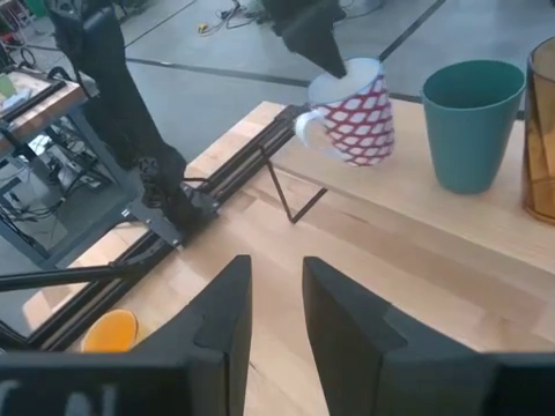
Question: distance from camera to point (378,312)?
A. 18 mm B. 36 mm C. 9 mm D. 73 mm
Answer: D. 73 mm

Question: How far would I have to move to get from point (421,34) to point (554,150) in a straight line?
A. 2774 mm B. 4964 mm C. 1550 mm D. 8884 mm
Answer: A. 2774 mm

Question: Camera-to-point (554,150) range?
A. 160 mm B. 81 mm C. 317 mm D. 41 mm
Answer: C. 317 mm

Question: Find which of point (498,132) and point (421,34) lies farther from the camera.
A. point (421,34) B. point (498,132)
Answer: A. point (421,34)

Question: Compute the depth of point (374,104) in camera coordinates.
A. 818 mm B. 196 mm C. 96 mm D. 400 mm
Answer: D. 400 mm

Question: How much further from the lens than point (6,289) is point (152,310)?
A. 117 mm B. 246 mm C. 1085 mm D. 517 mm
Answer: A. 117 mm

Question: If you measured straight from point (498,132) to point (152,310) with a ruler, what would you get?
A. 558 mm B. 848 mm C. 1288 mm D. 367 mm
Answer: A. 558 mm

